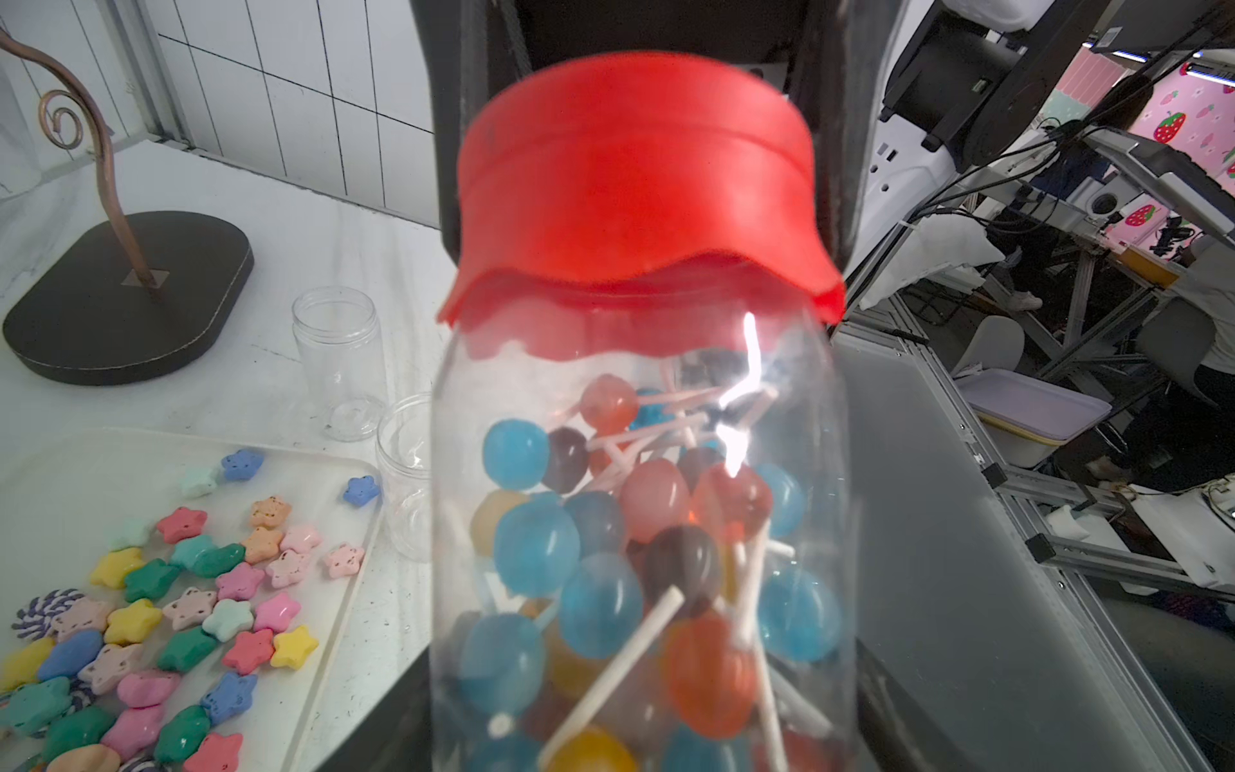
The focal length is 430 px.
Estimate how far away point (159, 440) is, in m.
0.328
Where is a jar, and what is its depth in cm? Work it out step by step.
Pixel: (336, 328)
Edge pixels: (326, 287), (363, 437)
Size in pixels = sqrt((363 - 326)^2 + (437 - 287)^2) = 154 px
Real size: about 12.7 cm
Distance from the camera = focal length * real size / size in pixels = 430 * 12.7 / 154 = 35.5 cm
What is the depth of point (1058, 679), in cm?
46.7
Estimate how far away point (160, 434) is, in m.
0.330
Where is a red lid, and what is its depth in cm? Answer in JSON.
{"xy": [637, 162], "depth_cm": 5.1}
